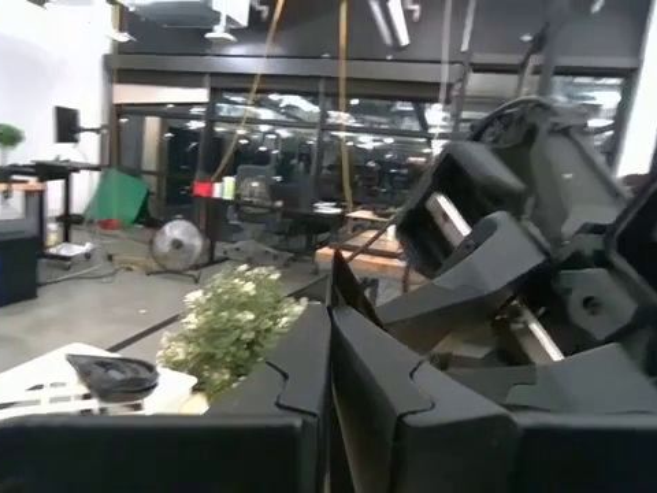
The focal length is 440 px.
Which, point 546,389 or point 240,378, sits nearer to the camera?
point 546,389

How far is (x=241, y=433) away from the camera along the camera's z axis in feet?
0.11

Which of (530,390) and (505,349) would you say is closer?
(530,390)

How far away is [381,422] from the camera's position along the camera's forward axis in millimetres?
67

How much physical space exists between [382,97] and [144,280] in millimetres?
2815

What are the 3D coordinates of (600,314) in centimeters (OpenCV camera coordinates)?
(9.8, 2.5, 16.8)

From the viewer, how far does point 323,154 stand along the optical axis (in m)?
4.48

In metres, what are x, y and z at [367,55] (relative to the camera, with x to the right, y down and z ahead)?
(0.365, -1.836, 4.313)

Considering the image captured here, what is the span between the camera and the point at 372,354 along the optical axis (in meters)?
0.08

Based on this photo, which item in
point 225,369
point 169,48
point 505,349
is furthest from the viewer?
point 169,48

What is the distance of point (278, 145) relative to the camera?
4607mm

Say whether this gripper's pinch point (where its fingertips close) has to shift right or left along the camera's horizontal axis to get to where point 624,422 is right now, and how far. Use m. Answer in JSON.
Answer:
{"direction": "right", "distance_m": 0.023}

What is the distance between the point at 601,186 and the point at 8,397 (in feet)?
1.35

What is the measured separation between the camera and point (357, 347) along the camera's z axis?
82 millimetres

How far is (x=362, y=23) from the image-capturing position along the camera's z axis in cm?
429.7

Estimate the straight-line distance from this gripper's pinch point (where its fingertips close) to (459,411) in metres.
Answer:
0.05

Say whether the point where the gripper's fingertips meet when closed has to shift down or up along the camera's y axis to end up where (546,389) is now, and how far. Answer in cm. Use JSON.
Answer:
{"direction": "down", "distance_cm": 2.6}

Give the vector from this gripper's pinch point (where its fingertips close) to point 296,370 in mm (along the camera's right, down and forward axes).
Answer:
(-6, 0, -39)

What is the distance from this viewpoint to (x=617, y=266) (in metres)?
0.17

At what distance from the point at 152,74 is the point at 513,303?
17.885 feet

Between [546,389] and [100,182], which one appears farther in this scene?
[100,182]

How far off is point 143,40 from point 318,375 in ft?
18.67

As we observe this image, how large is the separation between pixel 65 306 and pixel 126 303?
1.390ft

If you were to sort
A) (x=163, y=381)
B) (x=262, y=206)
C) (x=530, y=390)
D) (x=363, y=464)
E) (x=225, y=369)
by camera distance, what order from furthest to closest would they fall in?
1. (x=262, y=206)
2. (x=225, y=369)
3. (x=163, y=381)
4. (x=530, y=390)
5. (x=363, y=464)

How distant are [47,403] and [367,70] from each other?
174.17 inches

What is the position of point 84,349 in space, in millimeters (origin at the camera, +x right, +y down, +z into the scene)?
(-228, 96, 392)

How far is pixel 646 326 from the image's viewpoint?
0.16m
